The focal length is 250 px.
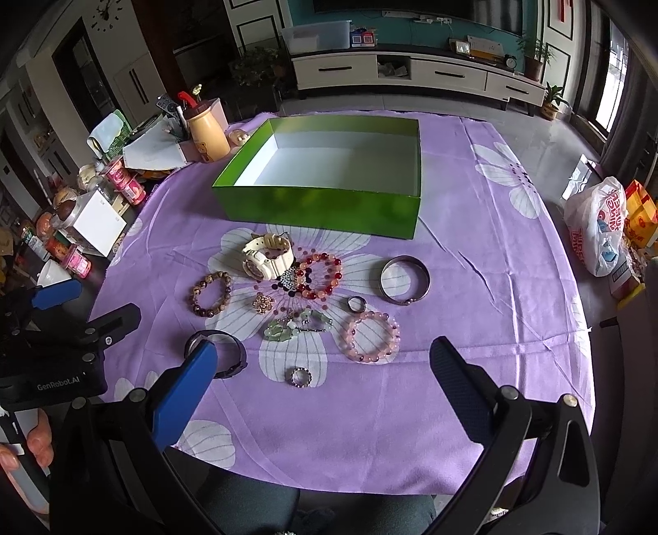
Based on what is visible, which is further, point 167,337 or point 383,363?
point 167,337

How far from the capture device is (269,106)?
1548 millimetres

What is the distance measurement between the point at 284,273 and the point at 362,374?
15.2cm

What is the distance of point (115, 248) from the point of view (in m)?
0.411

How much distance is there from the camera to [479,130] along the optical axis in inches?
17.57

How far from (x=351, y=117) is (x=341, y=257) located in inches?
9.91

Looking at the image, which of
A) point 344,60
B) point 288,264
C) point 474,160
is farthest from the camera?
point 344,60

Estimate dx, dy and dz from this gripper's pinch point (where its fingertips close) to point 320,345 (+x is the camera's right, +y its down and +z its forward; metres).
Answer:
(-0.006, 0.045, 0.129)

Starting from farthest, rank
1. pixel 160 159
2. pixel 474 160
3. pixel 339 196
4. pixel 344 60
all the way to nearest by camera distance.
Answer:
pixel 344 60, pixel 160 159, pixel 474 160, pixel 339 196

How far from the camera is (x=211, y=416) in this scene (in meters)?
0.224

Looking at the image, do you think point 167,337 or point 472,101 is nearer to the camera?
point 167,337

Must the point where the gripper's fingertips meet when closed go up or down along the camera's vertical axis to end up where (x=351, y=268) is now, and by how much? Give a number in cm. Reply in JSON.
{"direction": "up", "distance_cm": 3.5}

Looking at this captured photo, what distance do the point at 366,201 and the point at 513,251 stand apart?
0.218 meters

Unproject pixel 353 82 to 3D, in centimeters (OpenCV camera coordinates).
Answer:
(20.8, -135.4, 148.1)

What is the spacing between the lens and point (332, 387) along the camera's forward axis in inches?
9.15

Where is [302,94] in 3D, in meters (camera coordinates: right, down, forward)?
(-0.174, -1.339, 1.625)

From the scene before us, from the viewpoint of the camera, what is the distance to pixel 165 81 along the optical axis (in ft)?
5.404

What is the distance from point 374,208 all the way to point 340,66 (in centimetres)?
174.1

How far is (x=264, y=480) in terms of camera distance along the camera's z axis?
0.183 metres

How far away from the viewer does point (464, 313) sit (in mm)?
249

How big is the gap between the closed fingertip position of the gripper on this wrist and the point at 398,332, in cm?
14.5

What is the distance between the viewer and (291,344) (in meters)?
0.263

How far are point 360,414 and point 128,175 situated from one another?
0.648m

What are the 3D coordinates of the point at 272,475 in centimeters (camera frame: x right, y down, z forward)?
(-5.3, 20.6, 18.5)

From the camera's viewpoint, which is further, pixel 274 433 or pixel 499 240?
pixel 499 240

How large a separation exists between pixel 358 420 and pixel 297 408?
61mm

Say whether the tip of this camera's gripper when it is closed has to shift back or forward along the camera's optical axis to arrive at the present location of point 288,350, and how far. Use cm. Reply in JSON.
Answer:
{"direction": "forward", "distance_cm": 12.9}
